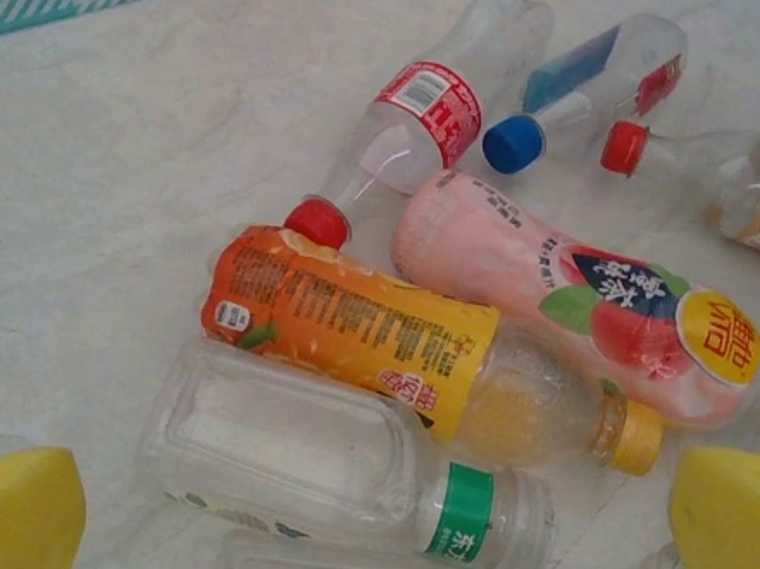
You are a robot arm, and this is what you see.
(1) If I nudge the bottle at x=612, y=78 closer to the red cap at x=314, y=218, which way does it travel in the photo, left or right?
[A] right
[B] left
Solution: B
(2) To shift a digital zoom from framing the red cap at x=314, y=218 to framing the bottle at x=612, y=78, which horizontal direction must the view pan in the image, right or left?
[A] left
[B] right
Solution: B
